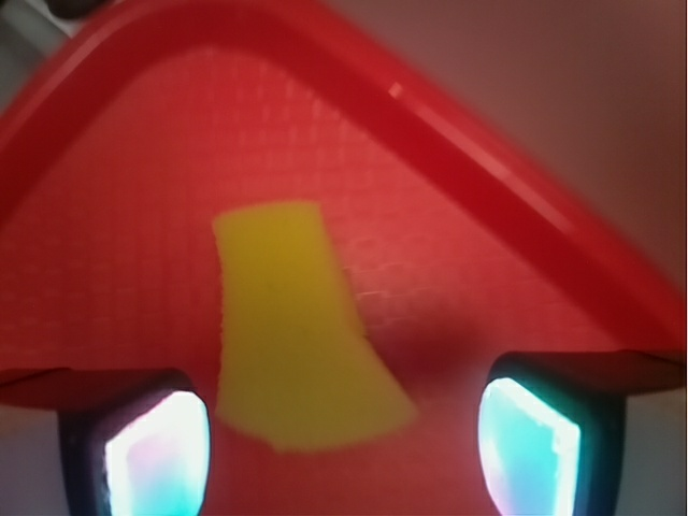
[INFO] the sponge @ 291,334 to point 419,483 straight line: 6.5 cm
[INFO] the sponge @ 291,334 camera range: 7.7 cm
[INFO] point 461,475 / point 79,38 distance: 17.6 cm
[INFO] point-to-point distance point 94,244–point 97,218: 0.8 cm
